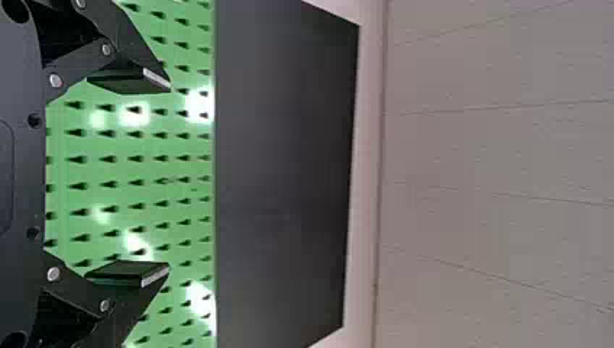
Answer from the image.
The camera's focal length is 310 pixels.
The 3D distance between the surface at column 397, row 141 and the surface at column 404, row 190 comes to 0.21 m.
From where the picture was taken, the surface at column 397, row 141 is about 1.35 m away.
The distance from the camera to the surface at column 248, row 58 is 0.86 m.
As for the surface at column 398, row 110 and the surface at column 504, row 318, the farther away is the surface at column 398, row 110.
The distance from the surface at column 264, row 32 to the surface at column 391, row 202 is 0.88 m.
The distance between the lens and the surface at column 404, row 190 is 1.34 m.
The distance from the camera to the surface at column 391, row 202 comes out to 1.39 m.
